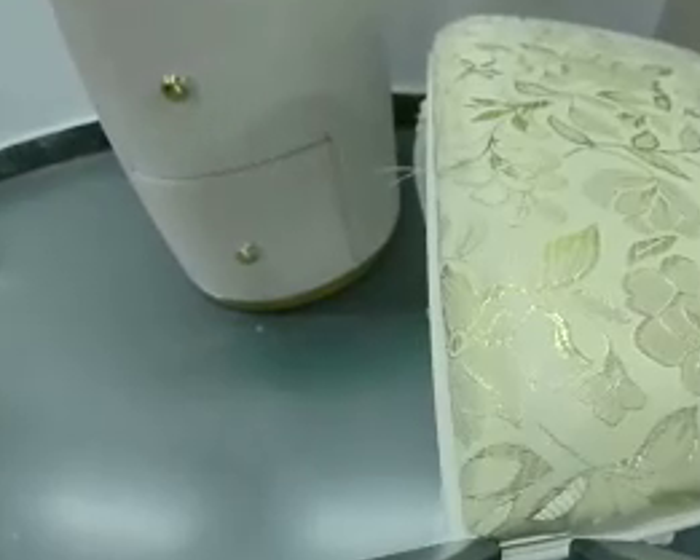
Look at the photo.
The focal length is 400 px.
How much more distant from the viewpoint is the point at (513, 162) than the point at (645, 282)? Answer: approximately 4.3 centimeters
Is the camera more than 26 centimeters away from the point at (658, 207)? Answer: no
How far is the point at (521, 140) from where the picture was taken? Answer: approximately 15.7 centimeters
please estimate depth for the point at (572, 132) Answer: approximately 15.3 centimeters
